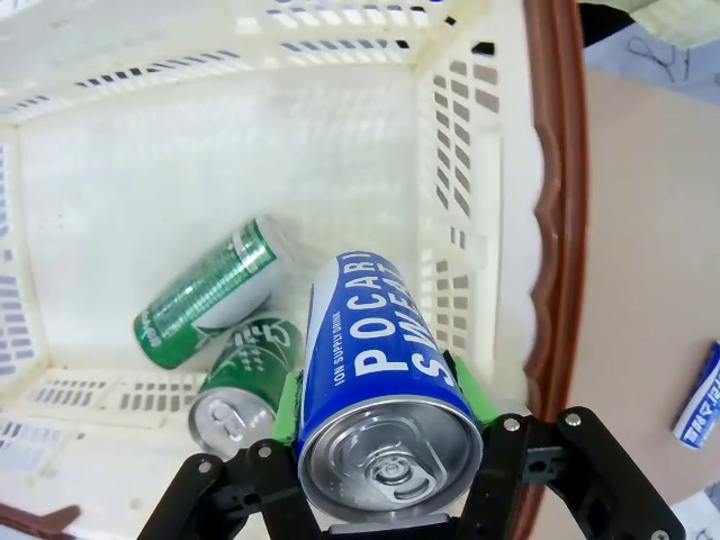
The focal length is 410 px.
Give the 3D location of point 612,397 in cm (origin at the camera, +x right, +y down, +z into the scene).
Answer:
(27.1, 13.0, 37.0)

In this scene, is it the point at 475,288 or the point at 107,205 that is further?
the point at 107,205

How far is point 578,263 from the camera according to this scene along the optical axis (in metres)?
0.113

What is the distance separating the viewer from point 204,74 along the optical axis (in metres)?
0.261

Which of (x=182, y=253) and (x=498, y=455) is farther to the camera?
(x=182, y=253)

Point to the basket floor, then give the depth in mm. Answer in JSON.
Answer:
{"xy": [226, 135], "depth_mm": 286}

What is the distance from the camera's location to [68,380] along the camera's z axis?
294 mm

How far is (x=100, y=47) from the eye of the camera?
0.157 metres

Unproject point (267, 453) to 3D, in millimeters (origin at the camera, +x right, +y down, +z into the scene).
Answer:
(-25, 47, 100)

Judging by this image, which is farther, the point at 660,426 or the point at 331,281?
the point at 660,426

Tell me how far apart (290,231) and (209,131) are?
0.101m

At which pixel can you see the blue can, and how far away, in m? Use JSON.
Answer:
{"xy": [377, 372], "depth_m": 0.107}

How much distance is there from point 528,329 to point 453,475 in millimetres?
53

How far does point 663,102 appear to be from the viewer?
29.4 centimetres

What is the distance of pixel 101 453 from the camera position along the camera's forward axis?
209mm

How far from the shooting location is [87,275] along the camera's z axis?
30.4 centimetres

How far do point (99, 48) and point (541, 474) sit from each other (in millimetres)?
262

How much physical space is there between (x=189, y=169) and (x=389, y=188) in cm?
15.6

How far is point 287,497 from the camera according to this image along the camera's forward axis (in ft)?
0.279
